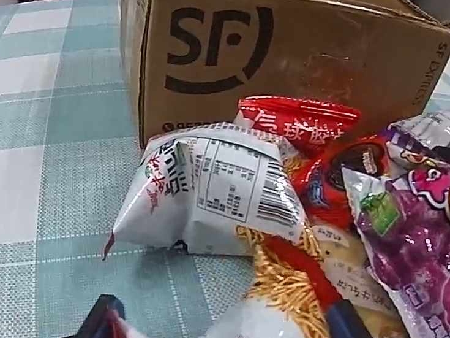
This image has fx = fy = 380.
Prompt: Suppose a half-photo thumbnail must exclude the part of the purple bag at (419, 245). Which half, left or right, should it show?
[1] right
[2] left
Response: 2

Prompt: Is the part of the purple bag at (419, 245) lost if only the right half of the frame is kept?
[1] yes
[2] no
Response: 2

